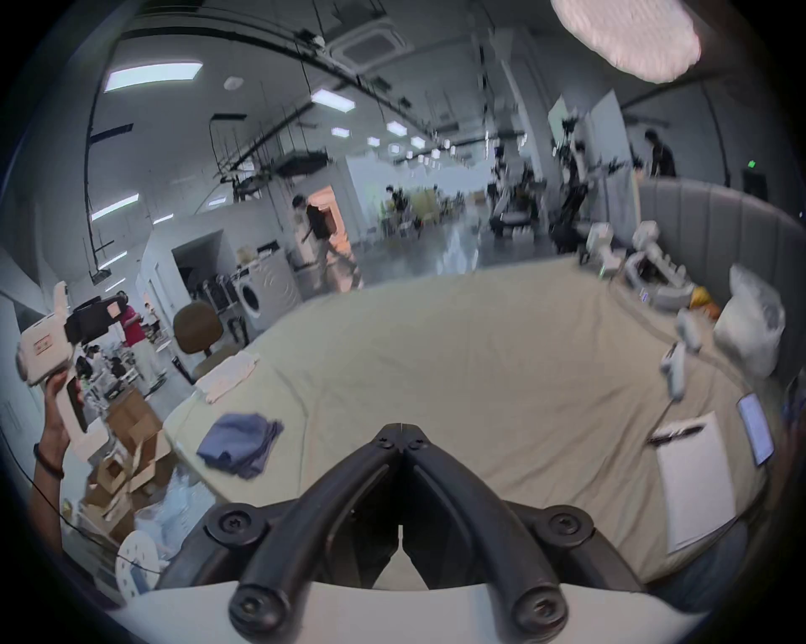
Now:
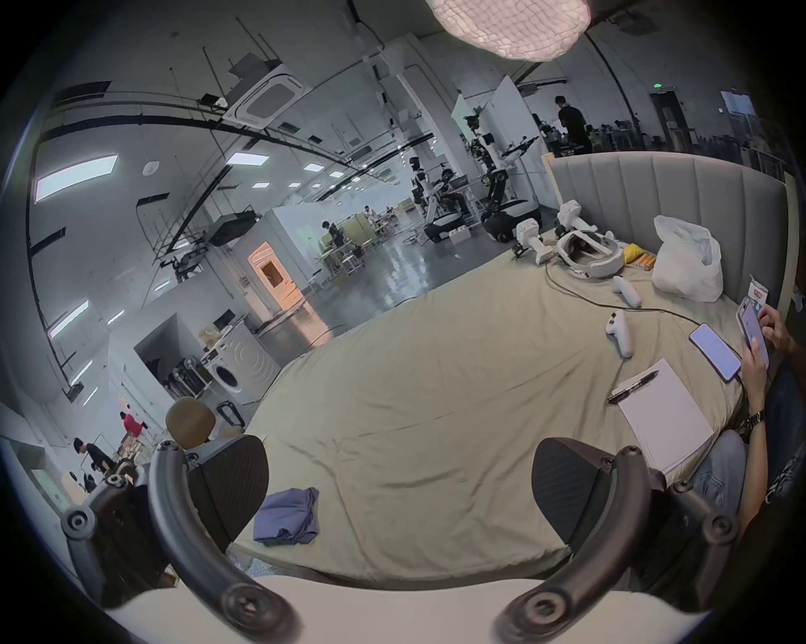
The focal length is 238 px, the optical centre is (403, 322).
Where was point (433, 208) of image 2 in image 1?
[504, 201]
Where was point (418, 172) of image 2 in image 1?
[500, 160]
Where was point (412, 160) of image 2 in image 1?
[496, 148]
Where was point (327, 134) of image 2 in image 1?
[418, 101]
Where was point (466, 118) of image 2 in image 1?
[562, 121]
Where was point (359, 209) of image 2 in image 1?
[430, 186]
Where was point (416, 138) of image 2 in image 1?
[505, 132]
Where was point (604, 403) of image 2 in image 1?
[644, 441]
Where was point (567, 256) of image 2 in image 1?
[634, 276]
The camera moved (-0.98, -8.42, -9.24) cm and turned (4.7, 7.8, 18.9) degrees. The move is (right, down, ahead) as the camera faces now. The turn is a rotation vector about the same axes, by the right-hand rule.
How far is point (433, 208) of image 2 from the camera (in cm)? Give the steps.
Match in image 1: (504, 201)
Lens distortion: too large to triangulate
Depth ≈ 384.2 cm
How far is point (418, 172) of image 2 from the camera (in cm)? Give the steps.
Match in image 1: (500, 160)
Lens distortion: too large to triangulate
Depth ≈ 352.8 cm
